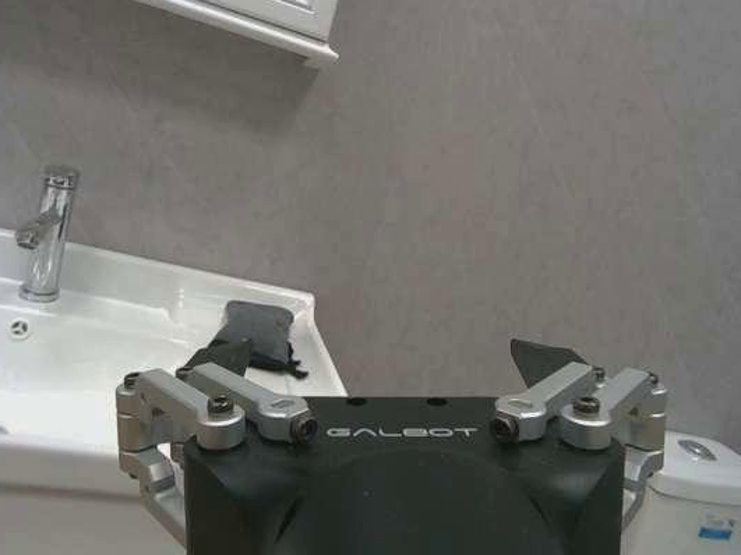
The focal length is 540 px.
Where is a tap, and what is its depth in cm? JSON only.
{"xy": [42, 234], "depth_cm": 66.3}
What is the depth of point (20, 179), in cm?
78.7
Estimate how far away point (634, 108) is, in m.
1.020
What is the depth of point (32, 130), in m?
0.781
